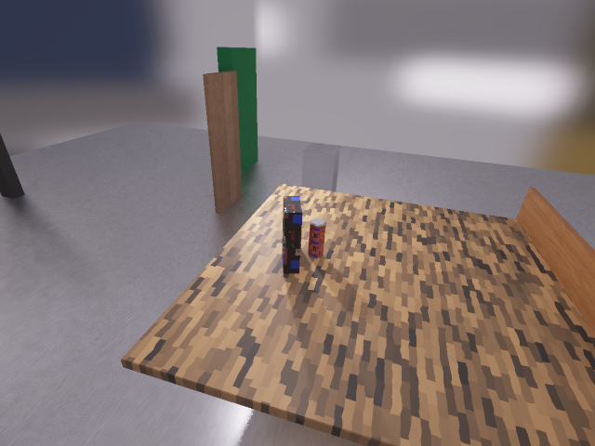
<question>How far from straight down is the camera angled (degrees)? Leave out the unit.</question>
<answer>61</answer>
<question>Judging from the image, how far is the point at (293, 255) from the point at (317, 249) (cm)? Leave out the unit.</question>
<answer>12</answer>
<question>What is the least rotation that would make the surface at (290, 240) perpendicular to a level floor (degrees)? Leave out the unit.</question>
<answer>0</answer>
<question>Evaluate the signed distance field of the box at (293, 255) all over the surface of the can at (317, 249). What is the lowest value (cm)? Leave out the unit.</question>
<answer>4</answer>
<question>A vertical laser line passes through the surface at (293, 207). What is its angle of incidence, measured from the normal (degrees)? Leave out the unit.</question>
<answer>1</answer>
